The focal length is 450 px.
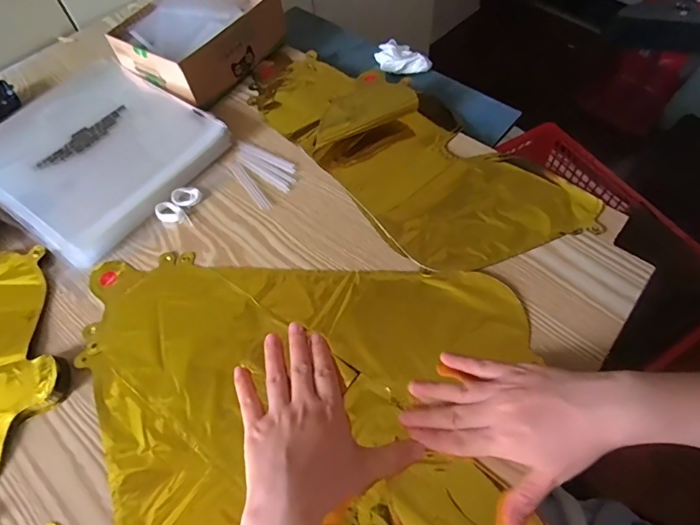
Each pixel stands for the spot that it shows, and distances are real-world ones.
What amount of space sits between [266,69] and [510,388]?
0.492 meters

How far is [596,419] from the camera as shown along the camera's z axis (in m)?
0.311

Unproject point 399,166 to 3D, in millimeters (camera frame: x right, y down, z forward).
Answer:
(57, -109, 503)

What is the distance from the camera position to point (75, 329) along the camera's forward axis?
425 millimetres

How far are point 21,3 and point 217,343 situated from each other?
582 millimetres

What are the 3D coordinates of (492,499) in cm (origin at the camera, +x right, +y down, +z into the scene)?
(10.4, 17.3, 33.0)

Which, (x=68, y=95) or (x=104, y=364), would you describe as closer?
(x=104, y=364)

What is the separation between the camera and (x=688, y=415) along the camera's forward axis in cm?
30.4

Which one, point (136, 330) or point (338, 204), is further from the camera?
point (338, 204)

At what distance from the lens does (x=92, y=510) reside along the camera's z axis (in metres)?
0.348

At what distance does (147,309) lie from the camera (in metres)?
0.429

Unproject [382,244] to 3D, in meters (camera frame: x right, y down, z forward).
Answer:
(0.033, -0.019, 0.452)

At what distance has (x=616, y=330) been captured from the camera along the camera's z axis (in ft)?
1.293

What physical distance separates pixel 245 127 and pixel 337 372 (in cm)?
32.4

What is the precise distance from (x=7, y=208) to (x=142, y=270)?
16.2 centimetres

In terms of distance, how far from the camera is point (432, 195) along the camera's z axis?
1.556 ft

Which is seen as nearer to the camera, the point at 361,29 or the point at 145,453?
the point at 145,453

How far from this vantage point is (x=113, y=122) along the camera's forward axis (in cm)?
52.9

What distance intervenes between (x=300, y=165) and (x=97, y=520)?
37.0cm

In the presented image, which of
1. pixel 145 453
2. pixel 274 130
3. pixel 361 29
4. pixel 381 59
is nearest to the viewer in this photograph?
pixel 145 453

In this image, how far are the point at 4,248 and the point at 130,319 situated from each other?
17.0 cm

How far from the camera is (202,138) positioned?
1.701 feet

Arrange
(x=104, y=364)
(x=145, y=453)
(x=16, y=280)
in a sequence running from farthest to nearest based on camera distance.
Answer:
(x=16, y=280)
(x=104, y=364)
(x=145, y=453)
